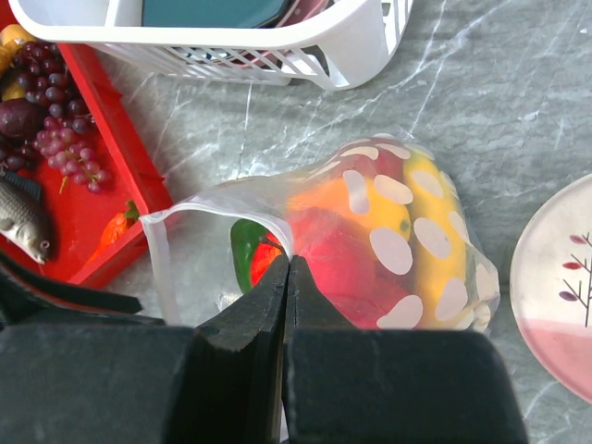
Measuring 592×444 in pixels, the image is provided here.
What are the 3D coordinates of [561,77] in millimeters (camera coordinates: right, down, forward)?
(236, -130, 327)

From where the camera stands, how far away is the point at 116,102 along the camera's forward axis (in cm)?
49.5

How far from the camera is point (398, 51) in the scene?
0.380m

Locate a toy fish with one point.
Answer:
(23, 222)

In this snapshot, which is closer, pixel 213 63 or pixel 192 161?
pixel 213 63

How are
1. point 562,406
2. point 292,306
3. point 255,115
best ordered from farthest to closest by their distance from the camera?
point 255,115 > point 562,406 > point 292,306

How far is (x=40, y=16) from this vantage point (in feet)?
1.166

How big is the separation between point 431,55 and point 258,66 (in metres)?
0.176

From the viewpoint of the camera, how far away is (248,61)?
337mm

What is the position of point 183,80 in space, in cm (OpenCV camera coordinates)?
(-15.7, -18.3, 47.7)

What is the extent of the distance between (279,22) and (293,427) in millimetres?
368

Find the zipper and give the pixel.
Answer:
[222,211]

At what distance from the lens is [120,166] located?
40.2 centimetres

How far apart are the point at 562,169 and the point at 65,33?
1.520 feet

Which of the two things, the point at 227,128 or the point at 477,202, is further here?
the point at 227,128

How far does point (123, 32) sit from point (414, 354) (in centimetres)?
35.3

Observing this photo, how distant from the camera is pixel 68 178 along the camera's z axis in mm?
529

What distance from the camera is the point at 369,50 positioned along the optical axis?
316mm

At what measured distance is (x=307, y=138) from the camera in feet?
1.346
